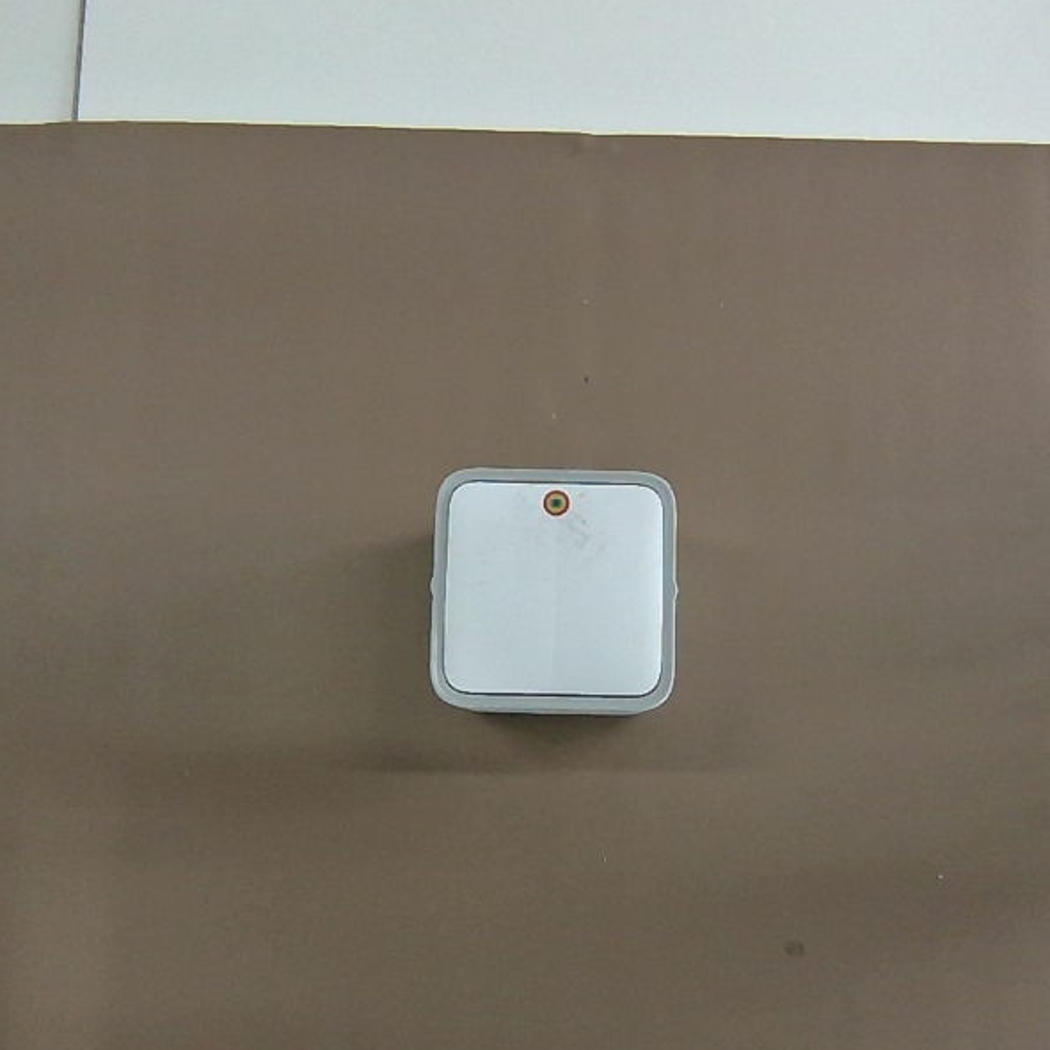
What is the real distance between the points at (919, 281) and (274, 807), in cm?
61.5
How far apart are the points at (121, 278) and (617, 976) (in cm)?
62.6
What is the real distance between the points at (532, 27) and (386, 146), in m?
0.150
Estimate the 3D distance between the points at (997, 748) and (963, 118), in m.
0.484
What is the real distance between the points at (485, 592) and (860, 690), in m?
0.296
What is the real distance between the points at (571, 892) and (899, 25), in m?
0.710
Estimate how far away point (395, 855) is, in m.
0.856
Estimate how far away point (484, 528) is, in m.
0.763
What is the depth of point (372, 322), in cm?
90.9
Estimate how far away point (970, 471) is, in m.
0.896
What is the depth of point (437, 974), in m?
0.848
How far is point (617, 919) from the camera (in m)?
0.851
